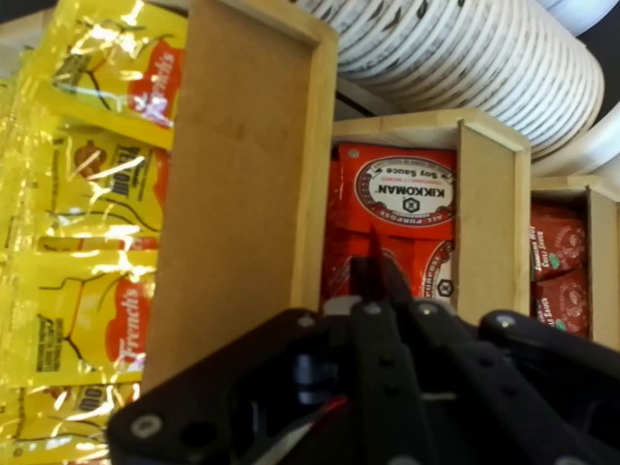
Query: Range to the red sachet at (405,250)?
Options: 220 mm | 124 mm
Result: 220 mm
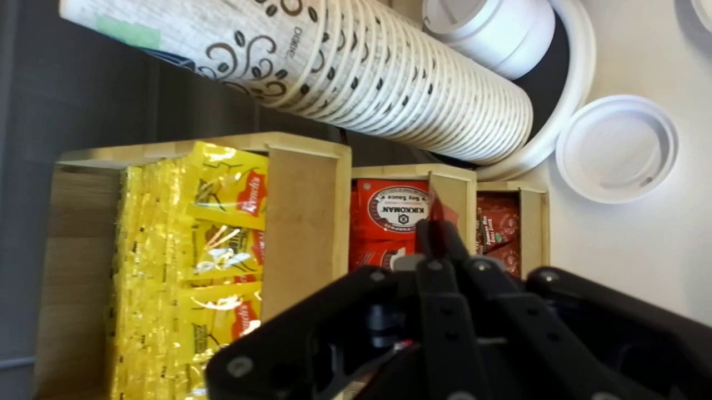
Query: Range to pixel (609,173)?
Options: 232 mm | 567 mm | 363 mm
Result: 363 mm
